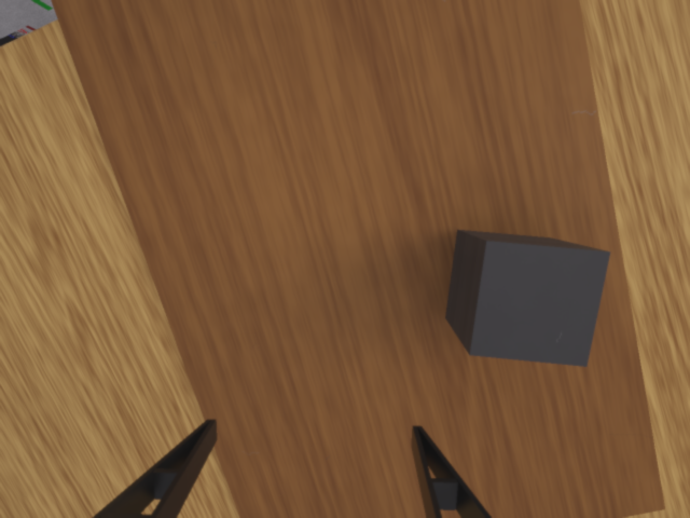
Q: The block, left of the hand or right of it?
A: Right
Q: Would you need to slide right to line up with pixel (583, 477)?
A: Yes
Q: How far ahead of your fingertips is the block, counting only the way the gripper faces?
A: 1.0 centimeters
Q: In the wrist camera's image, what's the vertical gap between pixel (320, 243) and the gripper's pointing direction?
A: 5.8 centimeters up
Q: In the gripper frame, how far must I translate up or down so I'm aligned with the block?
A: 4.6 centimeters up
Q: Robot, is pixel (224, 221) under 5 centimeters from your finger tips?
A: No
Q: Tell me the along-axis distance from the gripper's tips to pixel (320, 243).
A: 5.3 centimeters
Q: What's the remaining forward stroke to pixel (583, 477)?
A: 4.8 centimeters
